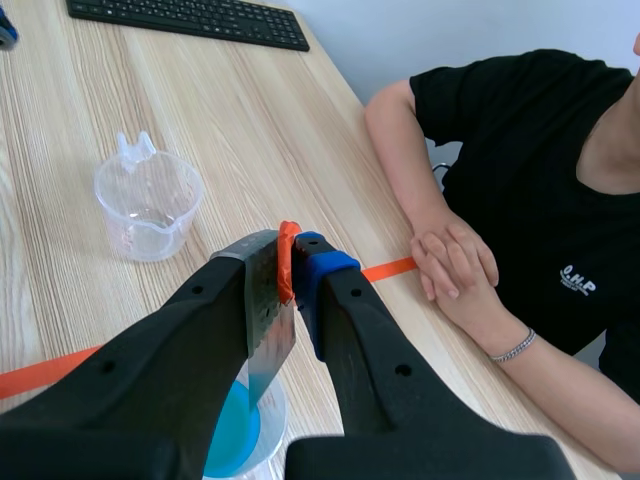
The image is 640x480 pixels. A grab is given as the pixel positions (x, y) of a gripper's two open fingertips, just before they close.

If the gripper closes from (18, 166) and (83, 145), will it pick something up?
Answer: No

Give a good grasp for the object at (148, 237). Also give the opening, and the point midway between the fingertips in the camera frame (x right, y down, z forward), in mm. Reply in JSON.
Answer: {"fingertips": [[87, 248], [148, 219]], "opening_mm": 60, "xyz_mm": [-188, -5, 355]}

